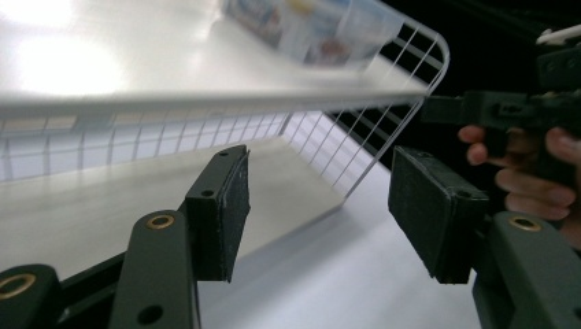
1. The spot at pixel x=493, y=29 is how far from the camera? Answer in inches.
Around 27.7 in
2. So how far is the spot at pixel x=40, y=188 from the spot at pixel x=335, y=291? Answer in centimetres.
Around 30.5 cm
